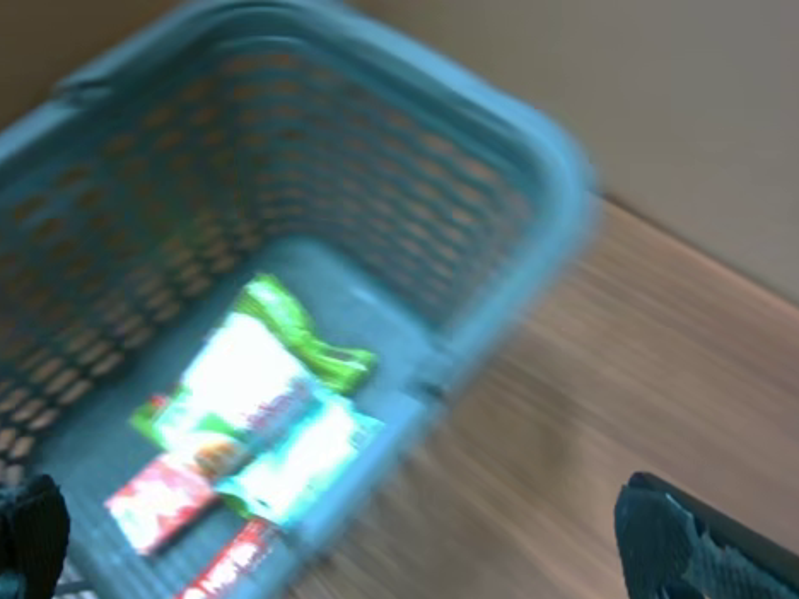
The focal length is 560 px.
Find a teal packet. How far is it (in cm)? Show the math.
Pixel: (284, 480)
Opposite edges: (241, 514), (364, 416)
Size in pixels = √((364 − 241)² + (514 − 416)²) = 157 px
Physical size ≈ 12.5 cm
Depth = focal length × physical size / size in pixels = 560 × 12.5 / 157 = 44.6 cm
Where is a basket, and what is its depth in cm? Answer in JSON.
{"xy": [268, 142], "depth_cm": 47.1}
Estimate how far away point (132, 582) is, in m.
0.438
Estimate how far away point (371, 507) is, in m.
0.490
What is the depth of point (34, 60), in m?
0.527
